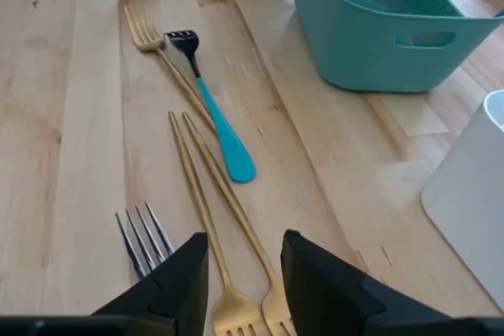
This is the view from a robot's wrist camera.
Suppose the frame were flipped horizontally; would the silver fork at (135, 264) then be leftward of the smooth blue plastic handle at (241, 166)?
No.
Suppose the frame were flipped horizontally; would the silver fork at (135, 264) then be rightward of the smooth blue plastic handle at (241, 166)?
Yes.
